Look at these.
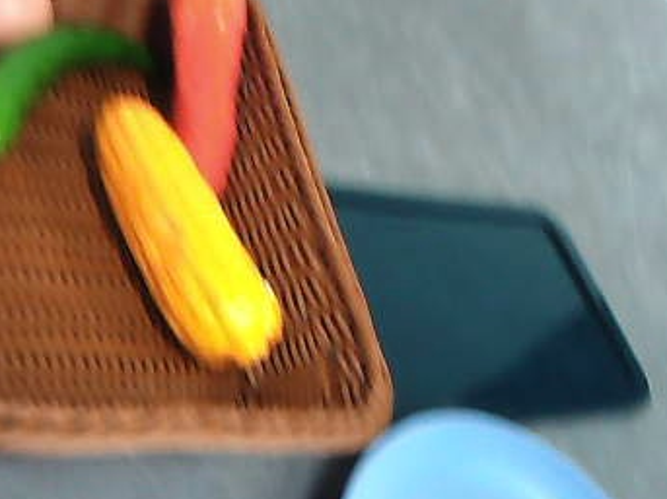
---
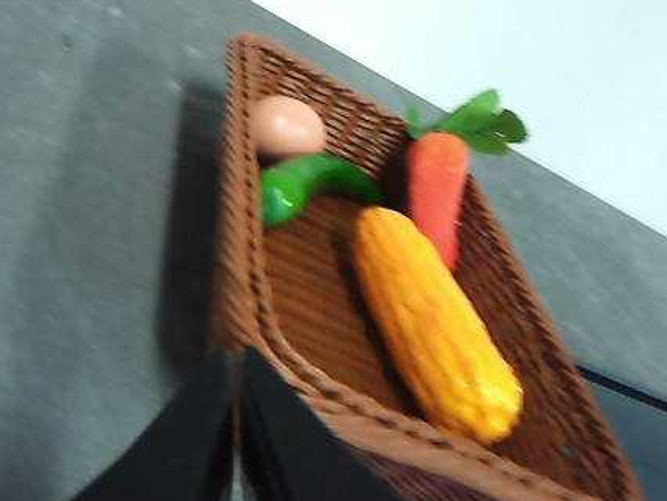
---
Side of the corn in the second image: right.
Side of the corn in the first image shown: left.
